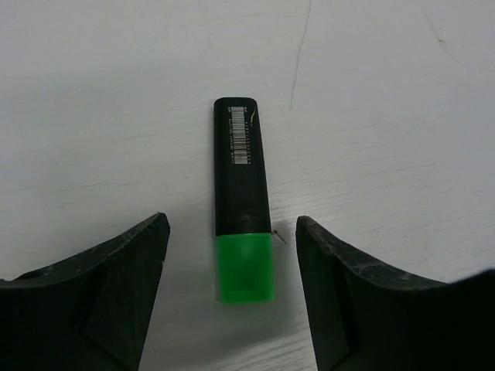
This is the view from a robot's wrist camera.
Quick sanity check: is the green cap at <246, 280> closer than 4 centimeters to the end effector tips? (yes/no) yes
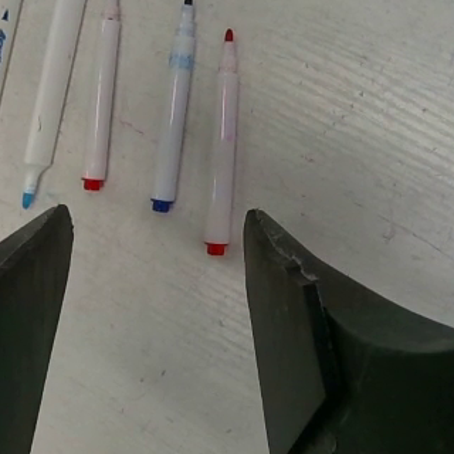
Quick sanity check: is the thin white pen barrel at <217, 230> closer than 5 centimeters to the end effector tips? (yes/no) no
